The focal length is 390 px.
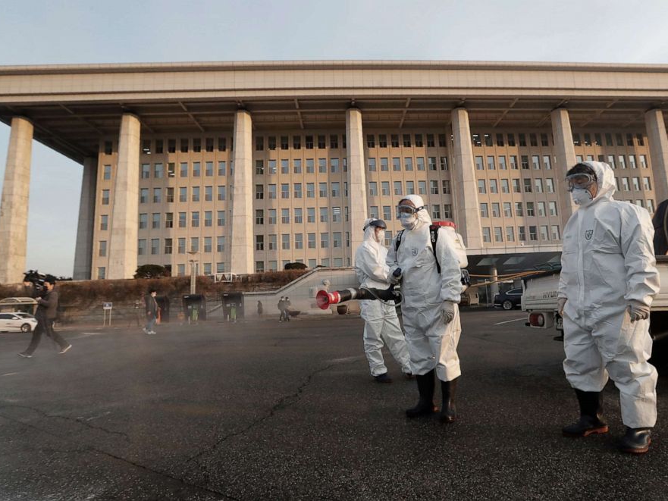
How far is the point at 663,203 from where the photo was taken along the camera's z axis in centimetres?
541

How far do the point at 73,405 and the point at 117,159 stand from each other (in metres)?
46.3

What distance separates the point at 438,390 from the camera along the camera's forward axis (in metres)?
4.63

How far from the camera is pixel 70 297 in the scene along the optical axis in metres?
33.9

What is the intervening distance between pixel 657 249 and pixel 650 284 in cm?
359

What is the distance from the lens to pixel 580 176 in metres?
3.17

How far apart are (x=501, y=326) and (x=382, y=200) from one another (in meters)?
34.6

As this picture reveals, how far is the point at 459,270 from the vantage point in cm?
349

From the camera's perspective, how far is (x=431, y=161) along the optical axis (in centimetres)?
4726

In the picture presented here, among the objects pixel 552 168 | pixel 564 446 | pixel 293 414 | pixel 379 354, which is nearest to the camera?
pixel 564 446

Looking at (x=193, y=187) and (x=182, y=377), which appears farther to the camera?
(x=193, y=187)

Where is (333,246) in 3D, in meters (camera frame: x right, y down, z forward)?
(-0.06, -0.44, 44.68)

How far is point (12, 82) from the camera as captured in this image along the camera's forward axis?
37.9 metres

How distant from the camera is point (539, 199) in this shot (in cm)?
4645

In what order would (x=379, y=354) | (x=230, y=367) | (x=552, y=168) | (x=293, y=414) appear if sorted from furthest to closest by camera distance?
(x=552, y=168)
(x=230, y=367)
(x=379, y=354)
(x=293, y=414)

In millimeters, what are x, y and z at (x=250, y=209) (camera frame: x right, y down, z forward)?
(-8438, -4160, 39512)

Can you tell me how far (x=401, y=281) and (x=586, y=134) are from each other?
5599cm

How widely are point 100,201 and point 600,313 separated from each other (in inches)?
2081

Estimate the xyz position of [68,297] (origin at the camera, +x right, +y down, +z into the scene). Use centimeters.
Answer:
(-2277, 404, 3390)

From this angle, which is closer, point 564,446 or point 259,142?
point 564,446

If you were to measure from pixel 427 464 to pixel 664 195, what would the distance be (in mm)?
50403

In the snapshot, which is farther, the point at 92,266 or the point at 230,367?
the point at 92,266

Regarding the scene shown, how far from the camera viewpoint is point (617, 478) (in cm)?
213
